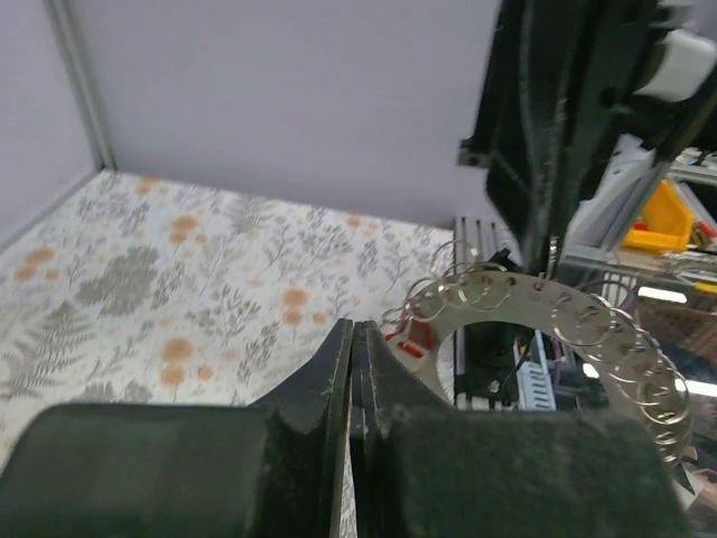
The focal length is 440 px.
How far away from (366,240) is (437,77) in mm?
295

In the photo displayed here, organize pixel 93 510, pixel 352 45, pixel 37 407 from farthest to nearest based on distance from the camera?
pixel 352 45, pixel 37 407, pixel 93 510

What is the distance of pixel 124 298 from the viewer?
0.625 meters

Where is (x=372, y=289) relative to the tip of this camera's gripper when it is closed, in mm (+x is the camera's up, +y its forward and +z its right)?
(-5, 546, 22)

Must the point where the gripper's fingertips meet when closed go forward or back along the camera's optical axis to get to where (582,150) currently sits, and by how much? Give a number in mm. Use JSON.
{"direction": "forward", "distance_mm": 37}

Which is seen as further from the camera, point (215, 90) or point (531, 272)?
point (215, 90)

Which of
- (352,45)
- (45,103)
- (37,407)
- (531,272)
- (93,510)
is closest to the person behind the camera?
(93,510)

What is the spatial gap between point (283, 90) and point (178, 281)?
1.231 ft

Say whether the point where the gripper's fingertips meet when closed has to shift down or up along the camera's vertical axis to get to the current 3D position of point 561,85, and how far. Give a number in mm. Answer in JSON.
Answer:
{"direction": "up", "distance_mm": 100}

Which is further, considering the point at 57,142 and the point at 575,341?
the point at 57,142

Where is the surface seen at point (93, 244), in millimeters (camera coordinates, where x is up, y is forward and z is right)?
(49, 703, -436)

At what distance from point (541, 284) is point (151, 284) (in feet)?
2.001

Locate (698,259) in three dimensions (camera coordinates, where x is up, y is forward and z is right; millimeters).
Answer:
(31, 855, 671)

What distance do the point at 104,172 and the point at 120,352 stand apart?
47.9 centimetres

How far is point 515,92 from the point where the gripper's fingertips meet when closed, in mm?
146

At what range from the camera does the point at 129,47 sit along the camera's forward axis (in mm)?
749

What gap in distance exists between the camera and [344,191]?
0.873 metres

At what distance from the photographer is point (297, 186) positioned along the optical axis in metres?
0.881

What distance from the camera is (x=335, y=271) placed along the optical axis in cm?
71.7

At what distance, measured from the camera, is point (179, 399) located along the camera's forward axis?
52.0 cm

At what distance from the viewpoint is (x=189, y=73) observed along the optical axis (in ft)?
2.499

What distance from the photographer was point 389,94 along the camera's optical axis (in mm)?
737

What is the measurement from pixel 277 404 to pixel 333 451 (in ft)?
0.088

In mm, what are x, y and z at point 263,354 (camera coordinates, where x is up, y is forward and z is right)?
(-106, 581, -130)

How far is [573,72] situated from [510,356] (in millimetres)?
485

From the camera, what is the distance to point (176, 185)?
2.800 ft
